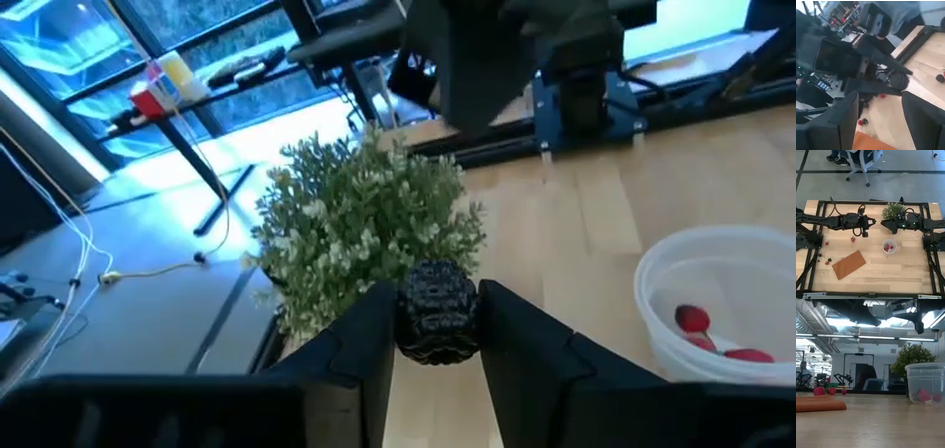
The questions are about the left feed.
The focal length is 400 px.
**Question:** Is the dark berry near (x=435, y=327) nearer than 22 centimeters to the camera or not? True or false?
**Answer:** True

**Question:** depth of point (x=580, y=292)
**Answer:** ~37.2 centimeters

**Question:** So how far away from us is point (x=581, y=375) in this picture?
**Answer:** ~5.8 centimeters

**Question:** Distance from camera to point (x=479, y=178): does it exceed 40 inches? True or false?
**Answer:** False

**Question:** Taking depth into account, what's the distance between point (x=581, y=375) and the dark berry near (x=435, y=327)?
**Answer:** ~3.9 centimeters

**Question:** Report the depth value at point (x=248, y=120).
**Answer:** ~369.6 centimeters

